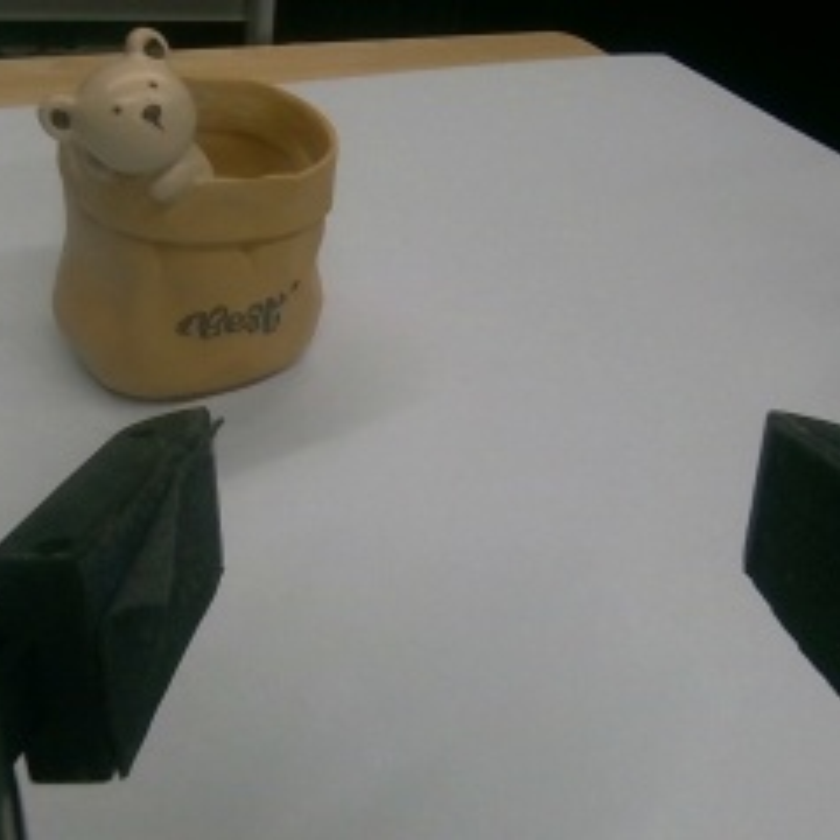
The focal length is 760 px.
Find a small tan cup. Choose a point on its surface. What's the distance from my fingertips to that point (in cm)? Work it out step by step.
Where the fingertips would meet: at (475, 470), depth: about 11.4 cm
Small tan cup: at (190, 281), depth: about 21.4 cm
Ahead = object depth - fingertip depth = 21.4 - 11.4 = 10.0 cm
Right of the fingertips: about -7.1 cm
Down from the fingertips: about -4.7 cm
Distance = sqrt(ahead^2 + right^2 + down^2) = sqrt(10.0^2 + (-7.1)^2 + (-4.7)^2) = 13.1 cm
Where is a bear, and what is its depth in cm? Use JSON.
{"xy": [127, 117], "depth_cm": 17.5}
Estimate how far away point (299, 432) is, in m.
0.248
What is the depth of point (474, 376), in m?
0.287
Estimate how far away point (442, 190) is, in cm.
38.7
